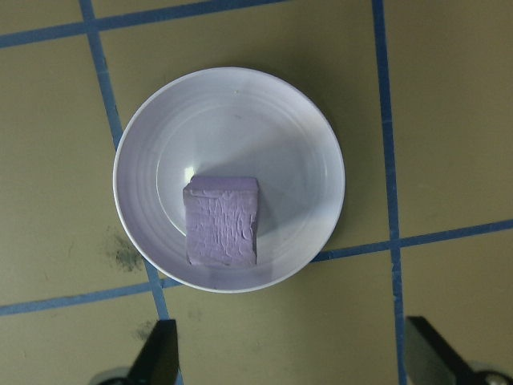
**Question:** For a two-finger grasp, how wide is the purple block at pixel <221, 204>?
**Answer:** About 59 millimeters

**Question:** Give the depth of the purple block at pixel <221, 204> relative to the camera.
**Answer:** About 309 millimeters

